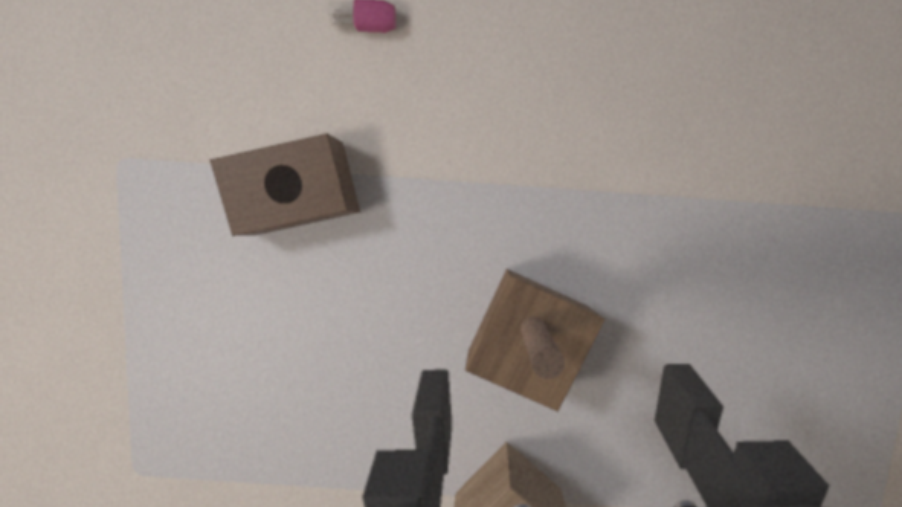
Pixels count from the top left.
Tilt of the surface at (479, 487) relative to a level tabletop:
90 deg
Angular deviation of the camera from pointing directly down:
6 deg
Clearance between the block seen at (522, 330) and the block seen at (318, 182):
9.9 centimetres
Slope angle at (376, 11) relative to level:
2 deg
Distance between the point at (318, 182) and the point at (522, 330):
14.3 centimetres
